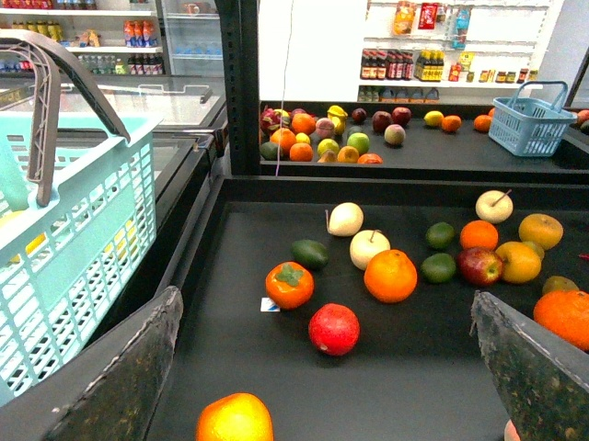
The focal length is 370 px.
**Question:** A cursor meant for the red fruit at (333, 327) was placed on the lemon by mistake. Which direction, as seen in this photo, corrects it: right or left? Return JSON.
**Answer:** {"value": "left"}

**Question:** Suppose the lemon and the red fruit at (333, 327) switched positions. On which side of the red fruit at (333, 327) would the lemon then be, right or left? Return JSON.
**Answer:** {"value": "left"}

**Question:** If the gripper always grabs whichever remaining object is closest to the camera, would it grab the red fruit at (333, 327) later than the lemon? Return JSON.
**Answer:** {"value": "no"}

**Question:** Suppose scene points in front of the lens get negative z values. Which object's z is the minimum of the two, the lemon or the red fruit at (333, 327)? Return JSON.
**Answer:** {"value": "the lemon"}

